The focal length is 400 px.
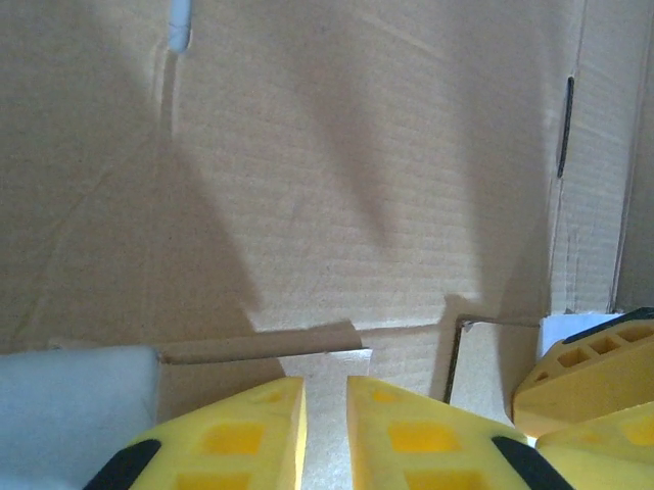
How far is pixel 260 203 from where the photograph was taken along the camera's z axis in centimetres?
8.6

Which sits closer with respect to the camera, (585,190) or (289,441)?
(289,441)

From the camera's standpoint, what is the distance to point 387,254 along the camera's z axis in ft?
0.361

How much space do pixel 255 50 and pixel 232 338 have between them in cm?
6.1

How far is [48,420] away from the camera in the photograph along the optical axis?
2.64 inches

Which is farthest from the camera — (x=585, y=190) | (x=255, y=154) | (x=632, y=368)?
(x=585, y=190)

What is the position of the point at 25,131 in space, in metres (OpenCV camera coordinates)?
(-0.047, -0.018, 0.062)

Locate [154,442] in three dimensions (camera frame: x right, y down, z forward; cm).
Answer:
(-2.6, 3.1, 6.2)

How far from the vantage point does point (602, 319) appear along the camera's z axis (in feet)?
0.654

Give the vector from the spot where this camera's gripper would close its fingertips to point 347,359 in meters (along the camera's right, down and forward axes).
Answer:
(0.006, -0.006, 0.012)

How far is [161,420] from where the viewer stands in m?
0.078

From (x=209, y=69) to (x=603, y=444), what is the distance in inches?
5.25

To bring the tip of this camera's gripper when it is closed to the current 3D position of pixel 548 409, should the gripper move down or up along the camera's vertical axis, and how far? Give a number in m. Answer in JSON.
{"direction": "down", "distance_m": 0.024}

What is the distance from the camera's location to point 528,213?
0.151m

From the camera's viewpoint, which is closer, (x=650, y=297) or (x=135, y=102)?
(x=135, y=102)

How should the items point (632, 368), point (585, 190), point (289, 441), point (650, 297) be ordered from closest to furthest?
point (289, 441) < point (632, 368) < point (585, 190) < point (650, 297)

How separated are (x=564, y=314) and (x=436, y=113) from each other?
11.5cm

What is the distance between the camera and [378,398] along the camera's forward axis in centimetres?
7.8

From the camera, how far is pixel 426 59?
113mm

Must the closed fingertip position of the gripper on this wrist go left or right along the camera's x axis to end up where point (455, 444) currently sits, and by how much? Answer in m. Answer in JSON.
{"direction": "right", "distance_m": 0.021}

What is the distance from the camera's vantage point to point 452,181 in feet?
0.404

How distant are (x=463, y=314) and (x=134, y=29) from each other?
118mm

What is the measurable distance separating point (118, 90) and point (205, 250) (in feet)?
0.107

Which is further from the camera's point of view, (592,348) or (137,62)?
(592,348)

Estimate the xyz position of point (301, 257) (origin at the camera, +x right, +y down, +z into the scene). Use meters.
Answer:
(-0.004, 0.003, 0.094)

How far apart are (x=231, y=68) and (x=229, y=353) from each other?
59 millimetres

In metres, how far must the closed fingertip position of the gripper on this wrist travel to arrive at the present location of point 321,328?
0.016
